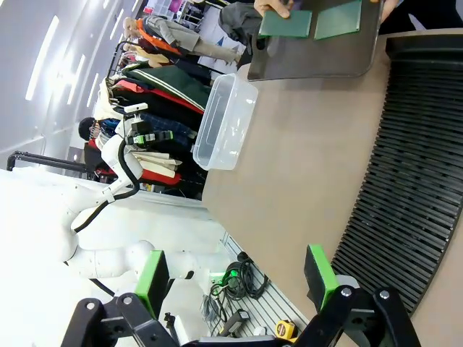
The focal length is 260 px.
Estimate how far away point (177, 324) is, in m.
1.21
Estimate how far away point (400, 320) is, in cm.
7.1
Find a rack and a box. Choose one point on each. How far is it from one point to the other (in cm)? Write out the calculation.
Rack: at (405, 181), depth ≈ 32.9 cm
Box: at (224, 119), depth ≈ 78.5 cm
Difference in the image plane ≈ 33.5 cm
Depth difference = 78.5 - 32.9 = 45.6 cm
Straight-line distance = √(difference in the image plane² + depth difference²) = √(33.5² + 45.6²) = 56.6 cm
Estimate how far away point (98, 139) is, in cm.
188.4
